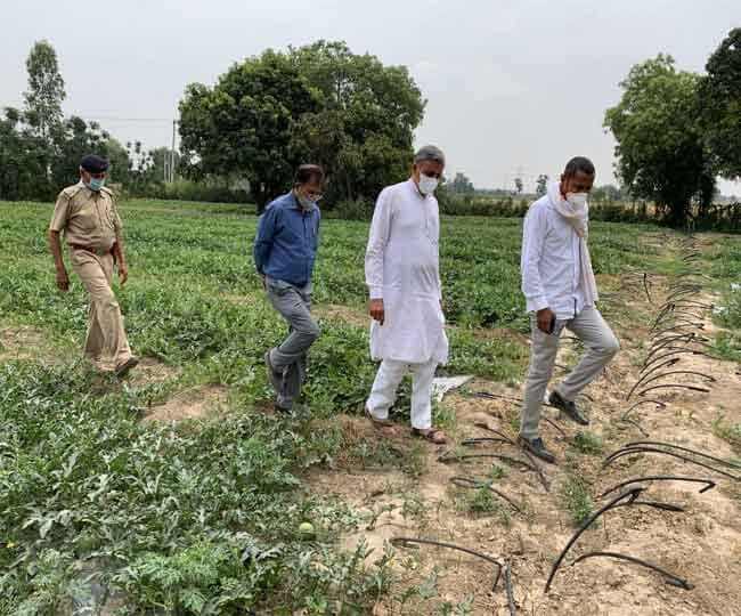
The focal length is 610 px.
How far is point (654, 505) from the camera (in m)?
3.23
